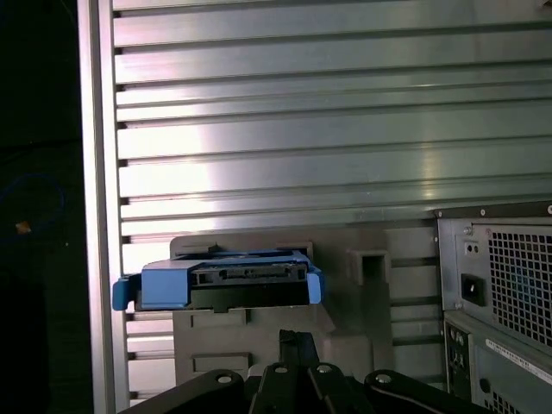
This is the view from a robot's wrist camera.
What's the distance from my viewpoint to the spot at pixel 362,254?
Answer: 11.9 inches.
From the camera, how far is the spot at pixel 205,348?
Answer: 13.2 inches.
Which object, the spot at pixel 26,106 or the spot at pixel 488,190, has more distance to the camera?
Answer: The spot at pixel 26,106.
Order the spot at pixel 286,402 and the spot at pixel 517,117 by distance to the camera: which is closest?
Answer: The spot at pixel 286,402.
